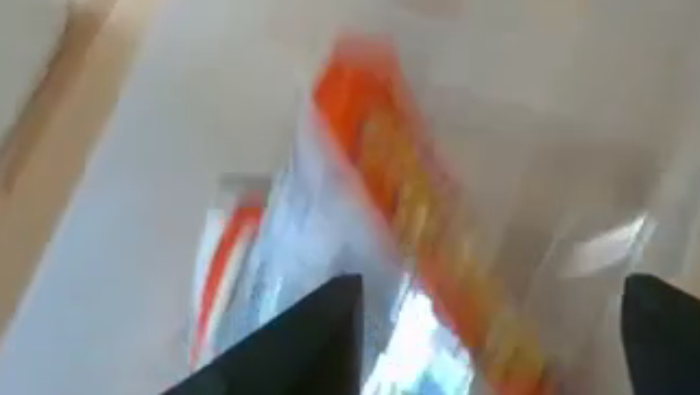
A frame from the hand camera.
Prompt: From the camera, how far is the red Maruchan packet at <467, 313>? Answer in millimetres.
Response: 126mm.

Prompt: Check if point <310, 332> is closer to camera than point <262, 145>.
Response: Yes.

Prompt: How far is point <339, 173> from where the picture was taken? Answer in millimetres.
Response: 138mm.

